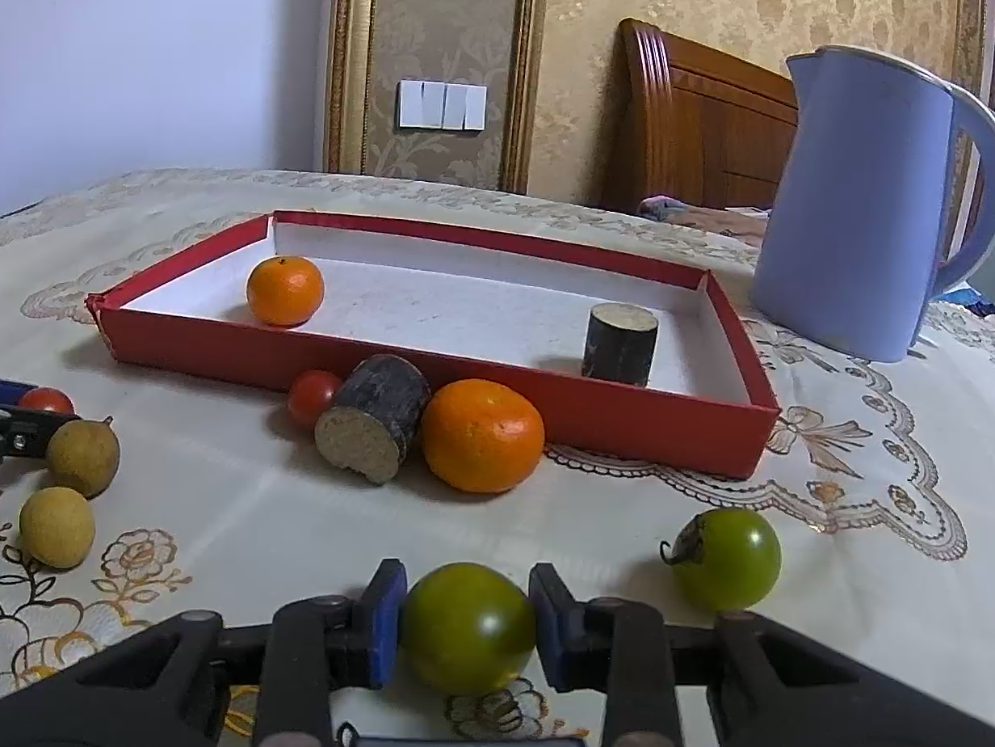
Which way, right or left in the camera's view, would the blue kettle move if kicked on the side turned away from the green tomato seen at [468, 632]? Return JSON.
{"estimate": "left"}
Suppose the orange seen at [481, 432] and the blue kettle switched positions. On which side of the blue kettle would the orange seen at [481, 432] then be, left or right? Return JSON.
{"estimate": "right"}
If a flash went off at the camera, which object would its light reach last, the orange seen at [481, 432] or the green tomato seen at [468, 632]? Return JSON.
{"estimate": "the orange"}
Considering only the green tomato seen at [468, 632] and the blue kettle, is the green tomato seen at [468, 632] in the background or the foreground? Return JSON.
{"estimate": "the foreground"}
